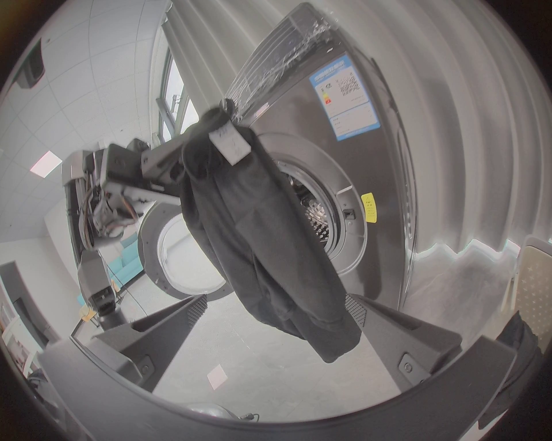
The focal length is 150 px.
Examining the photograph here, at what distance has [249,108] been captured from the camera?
268mm

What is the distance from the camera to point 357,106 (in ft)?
0.503

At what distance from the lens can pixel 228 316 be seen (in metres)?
0.753

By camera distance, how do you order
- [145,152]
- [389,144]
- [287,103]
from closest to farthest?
1. [145,152]
2. [389,144]
3. [287,103]

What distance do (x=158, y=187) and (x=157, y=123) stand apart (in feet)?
12.996

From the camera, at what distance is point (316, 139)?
0.226 metres

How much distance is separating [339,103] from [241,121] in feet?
0.773

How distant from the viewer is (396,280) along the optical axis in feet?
0.823

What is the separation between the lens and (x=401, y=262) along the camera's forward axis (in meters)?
0.227

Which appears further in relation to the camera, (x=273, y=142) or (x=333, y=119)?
(x=273, y=142)

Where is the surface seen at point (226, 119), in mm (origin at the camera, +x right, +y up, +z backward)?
(-38, 76, -96)

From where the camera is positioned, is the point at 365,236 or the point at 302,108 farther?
the point at 365,236

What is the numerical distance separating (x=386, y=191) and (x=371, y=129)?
94mm

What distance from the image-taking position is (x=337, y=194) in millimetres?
268

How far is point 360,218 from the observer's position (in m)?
0.254

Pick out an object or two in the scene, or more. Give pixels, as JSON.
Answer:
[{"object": "black garment", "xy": [271, 241]}]

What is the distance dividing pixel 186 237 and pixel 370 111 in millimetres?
579

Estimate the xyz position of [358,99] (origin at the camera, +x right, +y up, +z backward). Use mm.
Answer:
(107, 159, -147)
